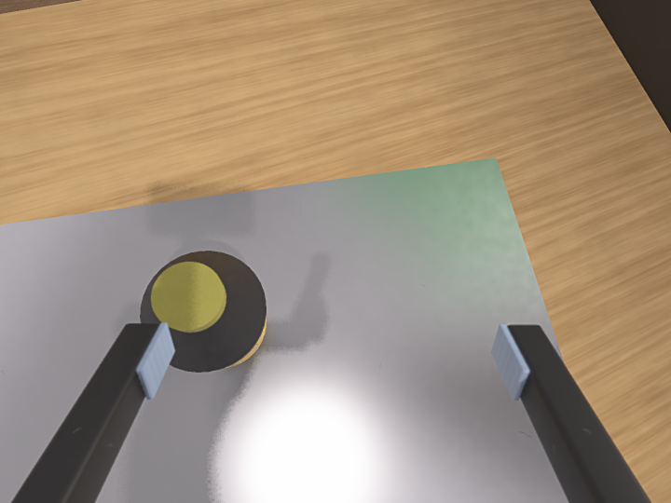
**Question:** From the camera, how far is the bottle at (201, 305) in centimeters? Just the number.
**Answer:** 17.4

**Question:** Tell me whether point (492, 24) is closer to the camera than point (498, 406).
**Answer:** No.

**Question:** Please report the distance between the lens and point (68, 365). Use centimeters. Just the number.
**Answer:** 31.0

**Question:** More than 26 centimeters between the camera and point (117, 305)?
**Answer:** Yes.

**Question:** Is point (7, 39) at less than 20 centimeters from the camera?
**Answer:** No.

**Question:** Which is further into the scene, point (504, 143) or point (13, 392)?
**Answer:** point (504, 143)

